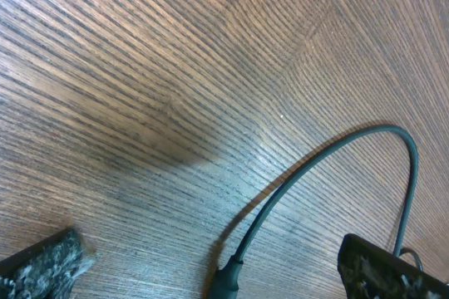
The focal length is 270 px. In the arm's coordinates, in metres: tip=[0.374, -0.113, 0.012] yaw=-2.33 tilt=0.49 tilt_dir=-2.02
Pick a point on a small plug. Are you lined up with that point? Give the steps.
Small plug: at (224, 286)
Where the gripper would land: (184, 211)
Error right in the picture: about 0.019 m
Error up in the picture: about -0.043 m
Picture right, in the arm's axes = (cos(yaw), sin(yaw)) = (cos(-2.33), sin(-2.33)) = (-0.688, -0.725)
Picture up, in the arm's axes = (-sin(yaw), cos(yaw)) = (0.725, -0.688)
Move = error right * picture right + error up * picture up = 0.019 * (-0.688, -0.725) + (-0.043) * (0.725, -0.688) = (-0.044, 0.016) m
Target = tip + move = (0.374, -0.113) + (-0.044, 0.016) = (0.330, -0.097) m
Distance to move = sqrt((-0.044)^2 + 0.016^2) = 0.047 m
Lined up (within 0.02 m)? 0.047 >= 0.02, so no
